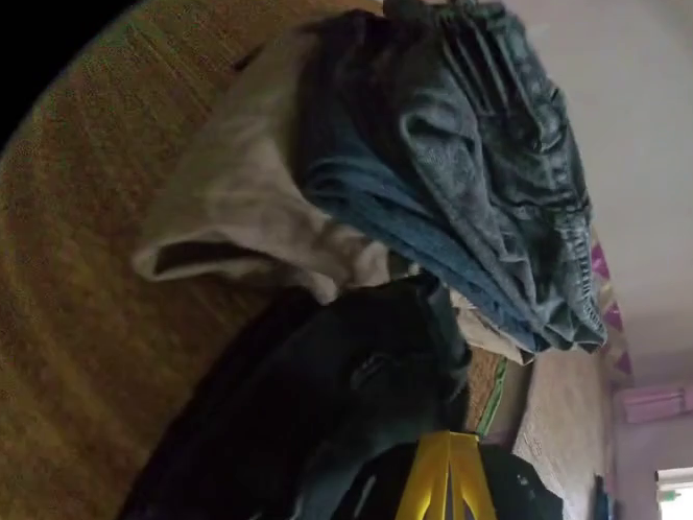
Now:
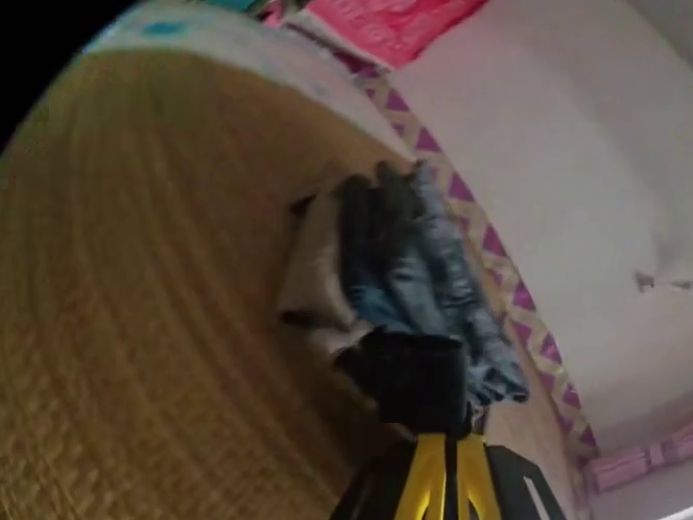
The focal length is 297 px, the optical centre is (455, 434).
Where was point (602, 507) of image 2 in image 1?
[627, 443]
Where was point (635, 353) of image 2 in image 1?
[690, 285]
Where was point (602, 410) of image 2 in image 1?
[644, 337]
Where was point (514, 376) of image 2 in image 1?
[589, 318]
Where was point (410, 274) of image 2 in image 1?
[447, 127]
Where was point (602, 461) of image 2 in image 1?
[635, 391]
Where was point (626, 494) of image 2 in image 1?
[654, 432]
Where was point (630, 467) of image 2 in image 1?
[663, 405]
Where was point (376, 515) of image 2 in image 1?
on the gripper
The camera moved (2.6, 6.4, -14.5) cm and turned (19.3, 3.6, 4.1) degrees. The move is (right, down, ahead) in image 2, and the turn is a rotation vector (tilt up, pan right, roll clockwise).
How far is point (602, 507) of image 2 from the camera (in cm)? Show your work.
In image 1: (627, 443)
Lens distortion: too large to triangulate
Depth ~ 196.7 cm
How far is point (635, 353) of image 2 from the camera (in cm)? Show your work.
In image 1: (690, 285)
Lens distortion: too large to triangulate
Depth ~ 170.8 cm
